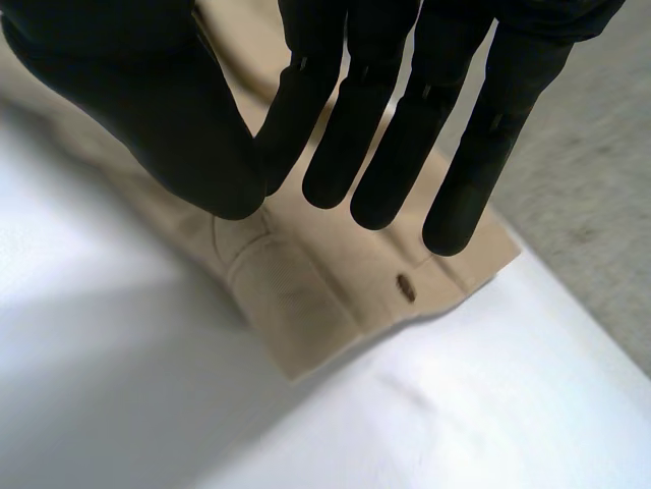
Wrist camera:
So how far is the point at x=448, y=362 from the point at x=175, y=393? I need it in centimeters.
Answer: 18.4 cm
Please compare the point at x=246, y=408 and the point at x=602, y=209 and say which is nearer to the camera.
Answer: the point at x=246, y=408
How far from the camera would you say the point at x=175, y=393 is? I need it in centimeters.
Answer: 14.2 cm
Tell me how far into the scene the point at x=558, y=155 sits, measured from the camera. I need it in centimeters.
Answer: 59.6 cm
